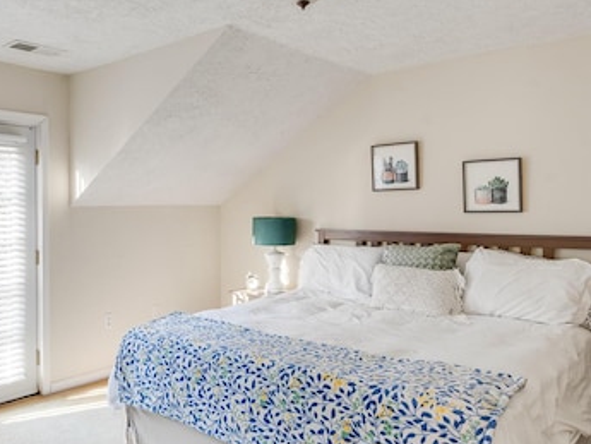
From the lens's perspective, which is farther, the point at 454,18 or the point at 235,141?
the point at 235,141

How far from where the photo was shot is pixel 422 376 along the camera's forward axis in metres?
2.25

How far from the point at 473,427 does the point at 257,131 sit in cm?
289

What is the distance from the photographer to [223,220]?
5240 millimetres

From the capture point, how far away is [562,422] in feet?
8.12

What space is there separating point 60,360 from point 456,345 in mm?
2852

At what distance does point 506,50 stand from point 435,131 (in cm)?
66

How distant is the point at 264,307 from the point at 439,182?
1.59 meters

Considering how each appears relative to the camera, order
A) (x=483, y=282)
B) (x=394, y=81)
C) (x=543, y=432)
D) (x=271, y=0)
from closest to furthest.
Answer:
(x=543, y=432)
(x=271, y=0)
(x=483, y=282)
(x=394, y=81)

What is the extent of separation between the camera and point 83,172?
3885 mm

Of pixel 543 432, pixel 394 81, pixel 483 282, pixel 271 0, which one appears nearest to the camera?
pixel 543 432

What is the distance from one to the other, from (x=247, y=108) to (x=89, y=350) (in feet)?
7.44

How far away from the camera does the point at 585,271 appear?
3.36 meters

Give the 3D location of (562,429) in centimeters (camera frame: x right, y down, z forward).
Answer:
(107, 84, 246)

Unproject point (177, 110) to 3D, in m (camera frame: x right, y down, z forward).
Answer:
(-0.79, -0.74, 3.53)

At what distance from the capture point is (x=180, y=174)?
14.2 feet

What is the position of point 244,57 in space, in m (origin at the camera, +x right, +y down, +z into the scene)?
(-0.33, -1.03, 3.38)

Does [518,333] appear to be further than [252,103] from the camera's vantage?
No

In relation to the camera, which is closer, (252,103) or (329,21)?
(329,21)

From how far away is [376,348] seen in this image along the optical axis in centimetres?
267

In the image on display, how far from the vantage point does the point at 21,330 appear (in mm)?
3762

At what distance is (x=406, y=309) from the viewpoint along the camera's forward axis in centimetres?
349

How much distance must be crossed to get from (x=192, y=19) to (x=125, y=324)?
2.66 m
